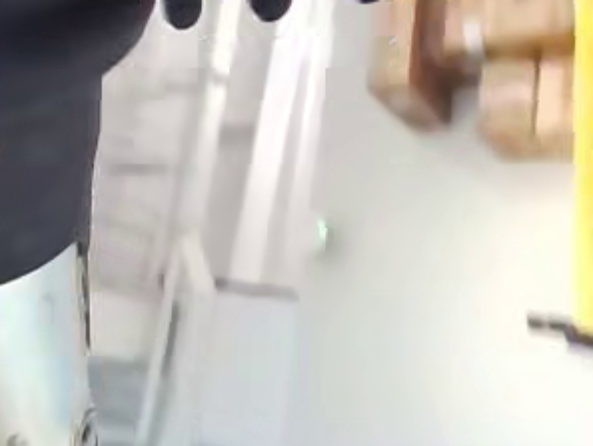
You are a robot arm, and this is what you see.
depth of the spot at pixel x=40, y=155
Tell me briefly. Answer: The depth of the spot at pixel x=40, y=155 is 63 mm.
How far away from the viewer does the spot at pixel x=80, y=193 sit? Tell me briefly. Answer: Along the camera's viewing axis, the spot at pixel x=80, y=193 is 78 mm out.
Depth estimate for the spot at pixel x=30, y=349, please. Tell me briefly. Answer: Along the camera's viewing axis, the spot at pixel x=30, y=349 is 79 mm out.
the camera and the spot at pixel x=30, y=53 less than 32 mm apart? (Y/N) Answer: N
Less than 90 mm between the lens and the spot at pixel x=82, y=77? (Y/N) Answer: Y
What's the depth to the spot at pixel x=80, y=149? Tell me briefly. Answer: From where the picture was taken, the spot at pixel x=80, y=149 is about 71 mm away.
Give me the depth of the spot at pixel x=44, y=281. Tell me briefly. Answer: In this image, the depth of the spot at pixel x=44, y=281 is roughly 76 mm.
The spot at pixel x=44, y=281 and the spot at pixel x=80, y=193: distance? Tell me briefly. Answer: Going straight from the spot at pixel x=44, y=281 to the spot at pixel x=80, y=193 covers 12 mm.
